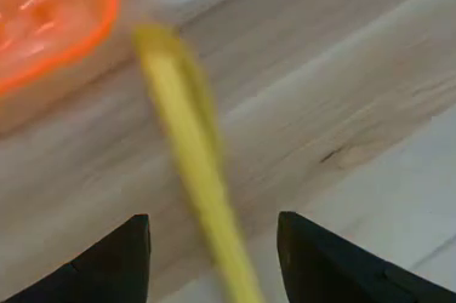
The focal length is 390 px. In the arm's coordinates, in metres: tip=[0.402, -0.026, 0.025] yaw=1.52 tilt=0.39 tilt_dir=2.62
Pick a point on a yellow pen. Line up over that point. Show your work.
Yellow pen: pixel (198, 172)
Spot straight below the gripper: (198, 218)
Offset right in the picture ≈ -0.001 m
Offset up in the picture ≈ 0.016 m
Picture right, in the arm's axes = (cos(yaw), sin(yaw)) = (cos(1.52), sin(1.52)) = (0.051, 0.999)
Picture up, in the arm's axes = (-sin(yaw), cos(yaw)) = (-0.999, 0.051)
Move = offset right · picture right + offset up · picture up = -0.001 · (0.051, 0.999) + 0.016 · (-0.999, 0.051) = (-0.016, 0.000) m
Target = tip + move = (0.402, -0.026) + (-0.016, 0.000) = (0.386, -0.026) m
Distance to move = √((-0.016)² + 0.000²) = 0.016 m
Lined up to begin with (within 0.02 m)? 0.016 < 0.02, so yes
